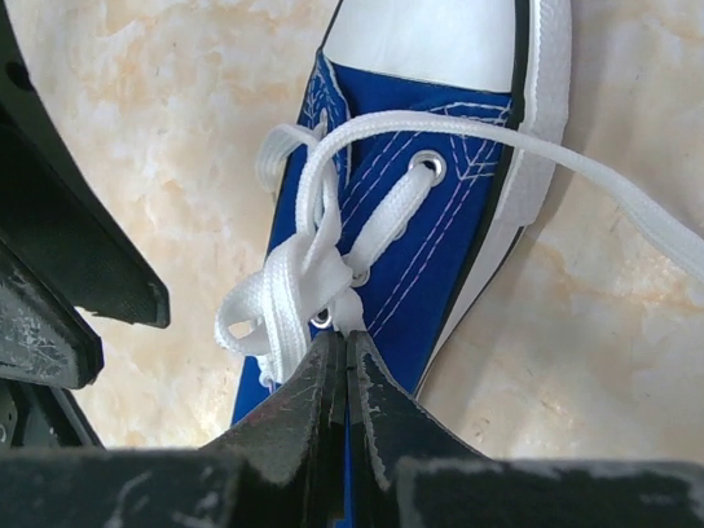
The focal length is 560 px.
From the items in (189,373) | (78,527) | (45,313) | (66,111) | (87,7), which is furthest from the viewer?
(66,111)

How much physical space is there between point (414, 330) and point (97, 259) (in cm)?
9.1

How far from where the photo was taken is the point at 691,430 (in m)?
0.146

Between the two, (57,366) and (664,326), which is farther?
(664,326)

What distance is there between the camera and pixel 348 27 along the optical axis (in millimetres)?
167

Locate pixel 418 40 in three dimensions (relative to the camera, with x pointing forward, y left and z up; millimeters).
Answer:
(146, -18, 59)

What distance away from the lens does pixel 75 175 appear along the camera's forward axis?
0.156 metres

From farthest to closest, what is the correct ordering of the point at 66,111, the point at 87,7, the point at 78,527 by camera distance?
the point at 66,111
the point at 87,7
the point at 78,527

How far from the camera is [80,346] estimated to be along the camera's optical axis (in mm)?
126

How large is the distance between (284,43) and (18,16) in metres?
0.306

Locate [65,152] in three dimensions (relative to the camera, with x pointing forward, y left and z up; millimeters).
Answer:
(158, 81, 32)

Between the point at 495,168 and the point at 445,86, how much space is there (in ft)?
0.082

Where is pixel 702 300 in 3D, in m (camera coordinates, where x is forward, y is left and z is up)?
(0.144, -0.091, -0.010)

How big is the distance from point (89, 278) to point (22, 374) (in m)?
0.038

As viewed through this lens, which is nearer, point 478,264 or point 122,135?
point 478,264

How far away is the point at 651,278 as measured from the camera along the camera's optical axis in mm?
151

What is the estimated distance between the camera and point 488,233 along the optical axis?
0.507 ft

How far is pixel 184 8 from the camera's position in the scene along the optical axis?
11.34 inches

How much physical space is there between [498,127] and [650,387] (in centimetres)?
8.3

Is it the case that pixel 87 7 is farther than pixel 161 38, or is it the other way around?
pixel 87 7

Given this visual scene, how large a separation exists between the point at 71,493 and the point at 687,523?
0.035 meters

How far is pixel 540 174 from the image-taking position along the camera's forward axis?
15.5 centimetres

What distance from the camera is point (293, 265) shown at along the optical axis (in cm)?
13.2
